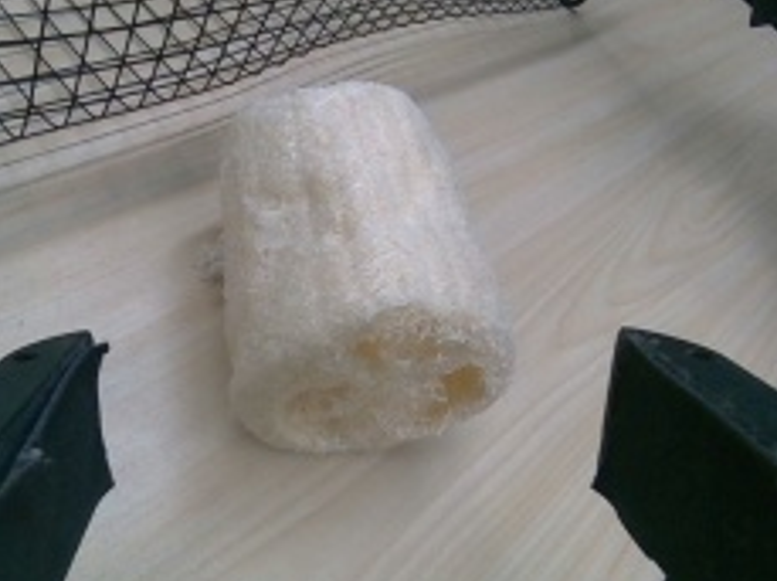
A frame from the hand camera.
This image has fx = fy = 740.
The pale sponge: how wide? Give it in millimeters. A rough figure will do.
58 mm
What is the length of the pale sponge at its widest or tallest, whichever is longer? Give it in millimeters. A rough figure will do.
91 mm
